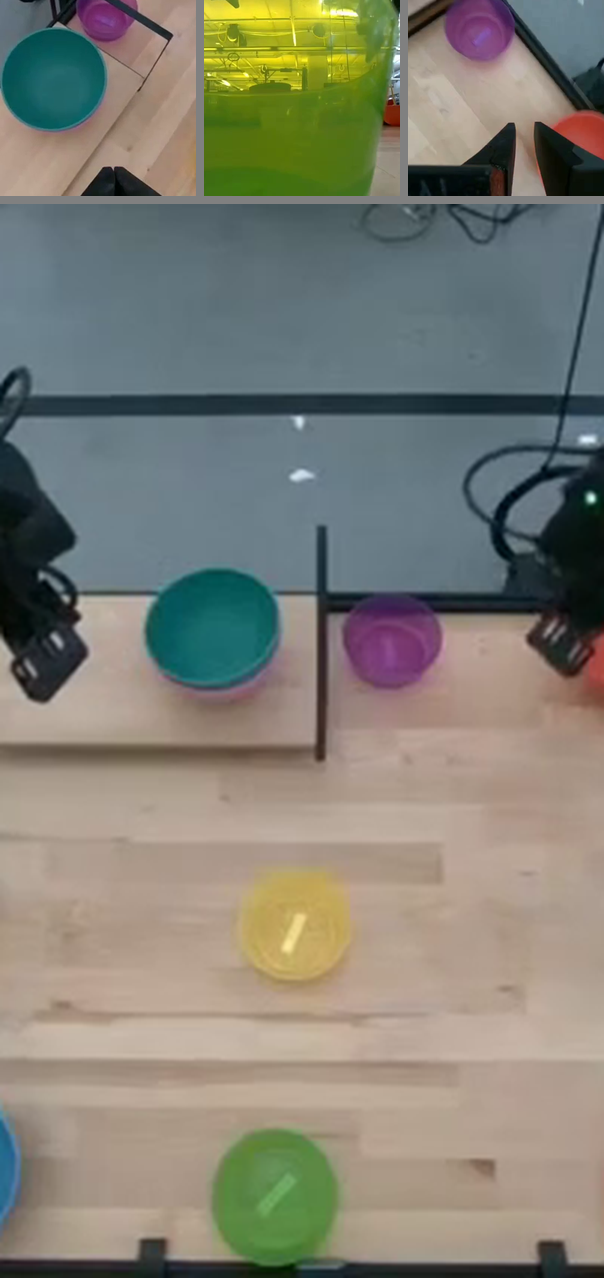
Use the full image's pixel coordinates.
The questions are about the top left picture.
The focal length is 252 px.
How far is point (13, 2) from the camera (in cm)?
146.3
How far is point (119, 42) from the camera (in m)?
0.513
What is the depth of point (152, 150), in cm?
46.8
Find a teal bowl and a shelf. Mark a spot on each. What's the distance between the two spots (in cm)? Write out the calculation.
Teal bowl: at (54, 79), depth ≈ 40.7 cm
Shelf: at (15, 166), depth ≈ 41.1 cm
Difference across the image ≈ 15.6 cm
Depth difference = 41.1 - 40.7 = 0.4 cm
Straight-line distance = sqrt(difference across the image^2 + depth difference^2) = sqrt(15.6^2 + 0.4^2) = 15.6 cm
